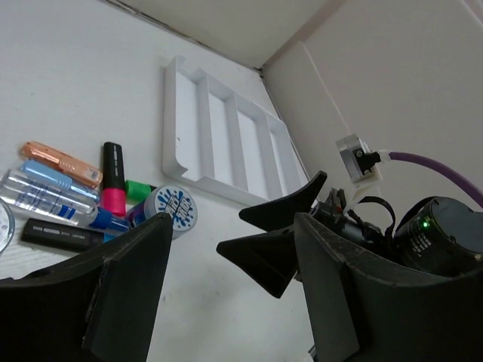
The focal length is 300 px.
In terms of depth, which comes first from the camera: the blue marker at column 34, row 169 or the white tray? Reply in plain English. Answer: That would be the blue marker.
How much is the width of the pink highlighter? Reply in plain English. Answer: The pink highlighter: about 1.0 inches.
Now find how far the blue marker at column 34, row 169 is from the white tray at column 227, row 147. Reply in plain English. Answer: About 14.1 inches.
